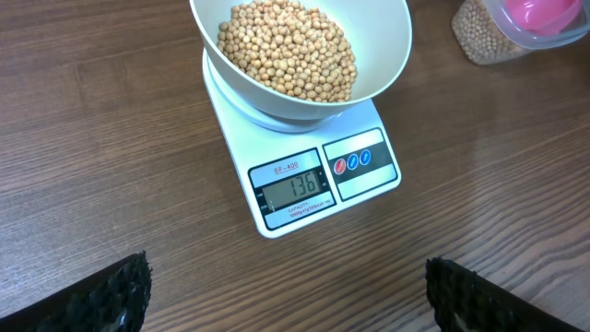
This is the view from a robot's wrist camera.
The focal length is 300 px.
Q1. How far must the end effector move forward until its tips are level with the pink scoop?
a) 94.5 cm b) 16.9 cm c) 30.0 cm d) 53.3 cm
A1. c

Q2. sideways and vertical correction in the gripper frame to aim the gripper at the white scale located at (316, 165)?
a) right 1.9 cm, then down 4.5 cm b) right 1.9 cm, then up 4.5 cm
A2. a

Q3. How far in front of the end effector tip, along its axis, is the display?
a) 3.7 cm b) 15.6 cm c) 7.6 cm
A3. b

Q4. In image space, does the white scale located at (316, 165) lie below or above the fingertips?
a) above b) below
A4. a

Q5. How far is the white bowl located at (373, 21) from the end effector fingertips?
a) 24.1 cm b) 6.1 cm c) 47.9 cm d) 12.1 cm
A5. a

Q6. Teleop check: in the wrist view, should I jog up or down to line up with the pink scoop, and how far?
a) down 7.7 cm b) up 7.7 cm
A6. b

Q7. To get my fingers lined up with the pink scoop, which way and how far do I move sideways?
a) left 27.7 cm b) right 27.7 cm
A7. b

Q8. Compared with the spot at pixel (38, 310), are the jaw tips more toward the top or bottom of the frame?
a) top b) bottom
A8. a

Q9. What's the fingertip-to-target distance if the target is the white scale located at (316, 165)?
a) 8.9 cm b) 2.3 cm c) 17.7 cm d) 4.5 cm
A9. c

